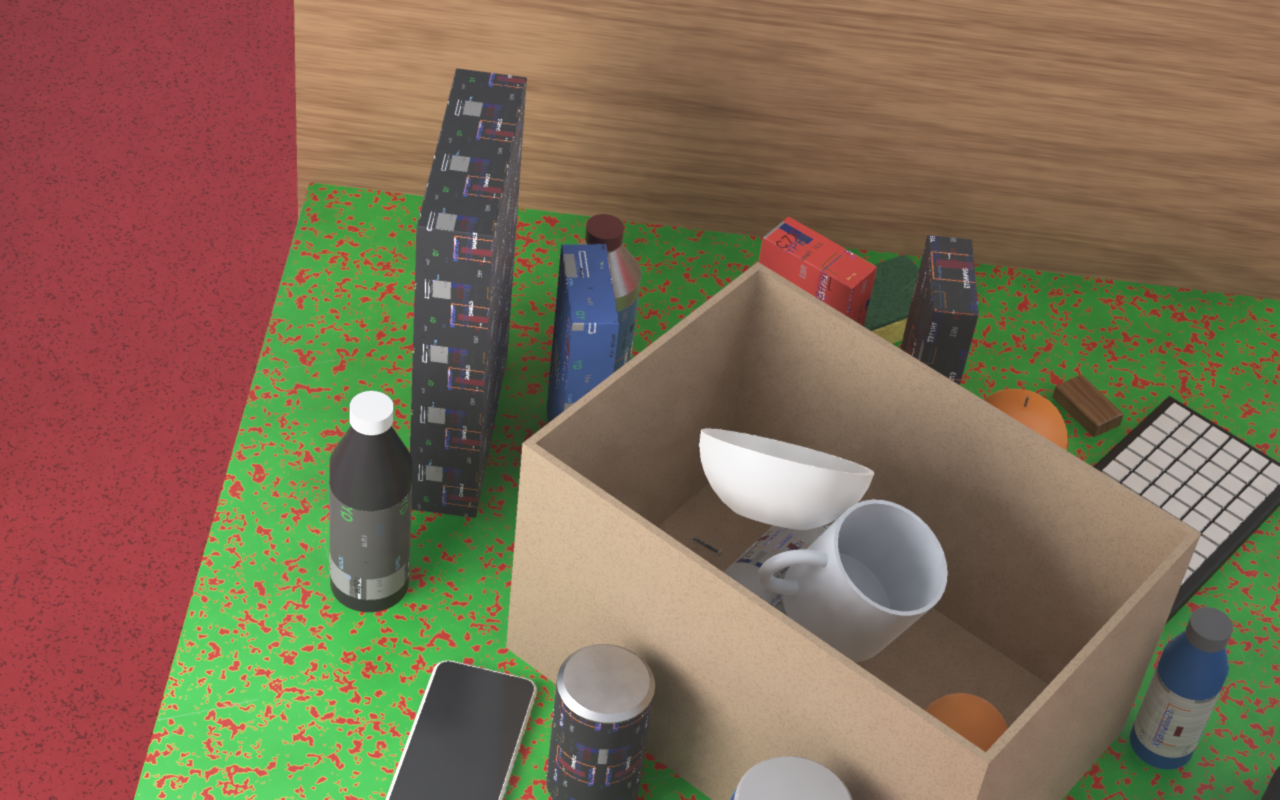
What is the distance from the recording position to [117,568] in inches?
102.30

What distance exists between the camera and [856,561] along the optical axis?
163.5 cm

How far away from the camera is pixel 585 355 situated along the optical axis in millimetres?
1722

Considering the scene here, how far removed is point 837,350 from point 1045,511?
0.628 ft

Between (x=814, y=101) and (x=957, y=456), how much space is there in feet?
1.375

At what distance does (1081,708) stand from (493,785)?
408 millimetres

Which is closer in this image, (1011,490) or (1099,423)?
(1011,490)

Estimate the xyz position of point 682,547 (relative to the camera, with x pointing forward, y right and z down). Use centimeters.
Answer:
(150.0, 2.8, 9.6)

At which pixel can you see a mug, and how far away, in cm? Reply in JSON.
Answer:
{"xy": [875, 565], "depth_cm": 163.0}

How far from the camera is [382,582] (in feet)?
5.572

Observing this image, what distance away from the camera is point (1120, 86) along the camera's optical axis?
1914 mm

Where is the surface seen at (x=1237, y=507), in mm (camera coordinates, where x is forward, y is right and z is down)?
(1855, 480, 86)

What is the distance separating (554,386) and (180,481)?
0.999 m

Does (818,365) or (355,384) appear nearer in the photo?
(818,365)

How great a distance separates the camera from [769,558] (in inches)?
60.95

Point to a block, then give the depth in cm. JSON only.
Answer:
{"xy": [1087, 405], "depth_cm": 192.3}

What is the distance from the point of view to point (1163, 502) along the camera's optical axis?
1854mm

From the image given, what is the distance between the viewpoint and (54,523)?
263.6cm
